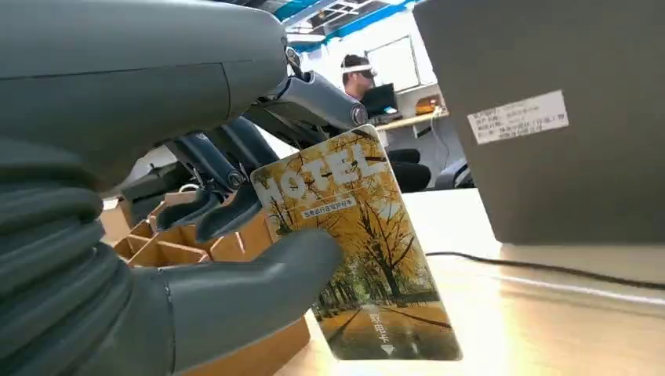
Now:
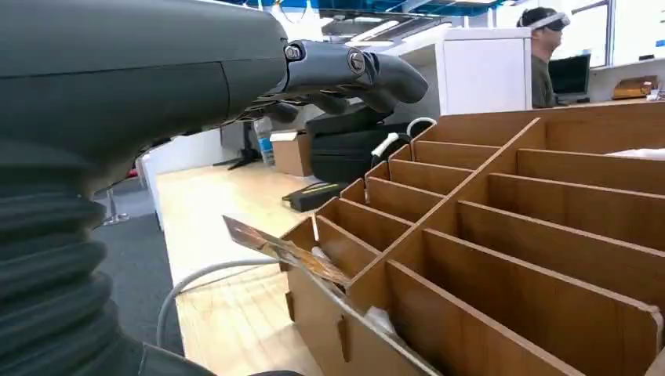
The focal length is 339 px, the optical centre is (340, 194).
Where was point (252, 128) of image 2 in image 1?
hidden
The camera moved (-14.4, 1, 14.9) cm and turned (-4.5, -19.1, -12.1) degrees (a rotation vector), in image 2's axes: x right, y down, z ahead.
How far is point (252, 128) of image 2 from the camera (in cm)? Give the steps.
In image 1: hidden, so can't triangulate
Depth ≈ 124.2 cm
